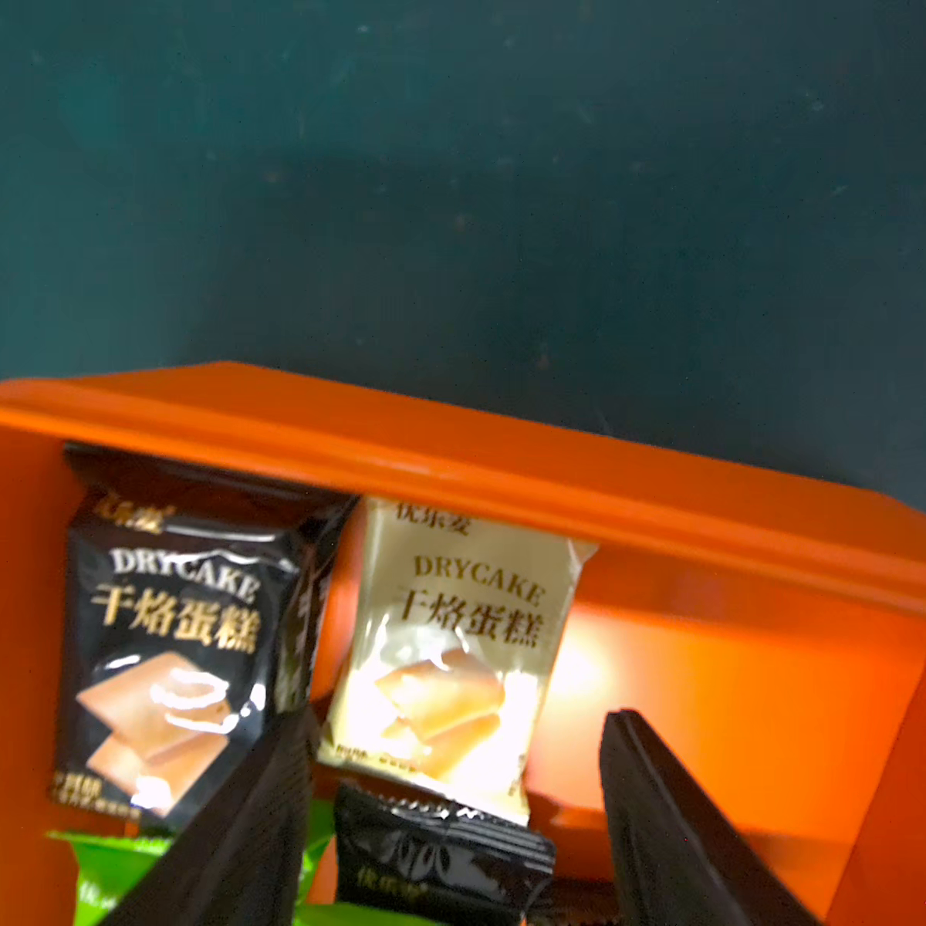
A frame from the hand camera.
pre-approach TCP alignment for the small black packet near x=434, y=857: Left 0.0in / down 1.6in
the pale yellow packet near x=456, y=640 from fingertips, gripper axes: Right 0.2in / up 0.3in / forward 0.8in
camera-to-small black packet near x=434, y=857 distance: 4.6in
